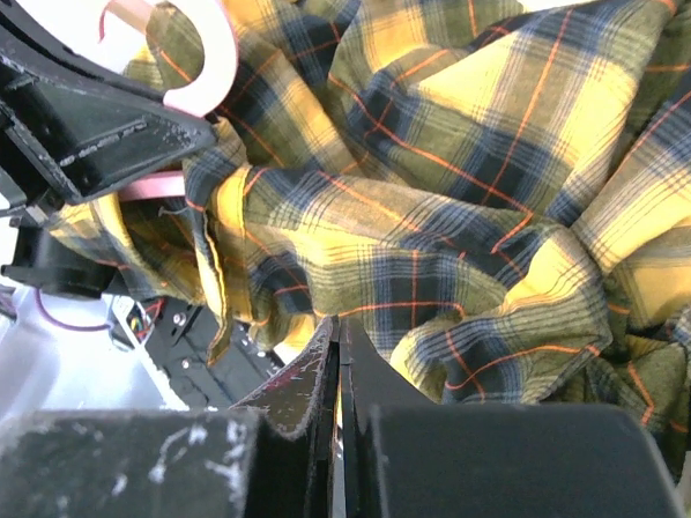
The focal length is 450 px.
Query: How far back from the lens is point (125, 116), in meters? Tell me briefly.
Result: Roughly 0.230 m.
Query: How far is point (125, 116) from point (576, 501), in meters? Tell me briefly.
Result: I'd say 0.253 m.
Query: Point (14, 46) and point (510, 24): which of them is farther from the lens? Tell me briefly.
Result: I'd go with point (510, 24).
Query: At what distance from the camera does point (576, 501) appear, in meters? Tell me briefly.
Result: It's roughly 0.029 m from the lens.
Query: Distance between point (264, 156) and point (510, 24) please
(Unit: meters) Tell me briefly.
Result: Just about 0.208 m.
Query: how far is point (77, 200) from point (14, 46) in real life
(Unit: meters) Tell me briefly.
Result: My estimate is 0.075 m.
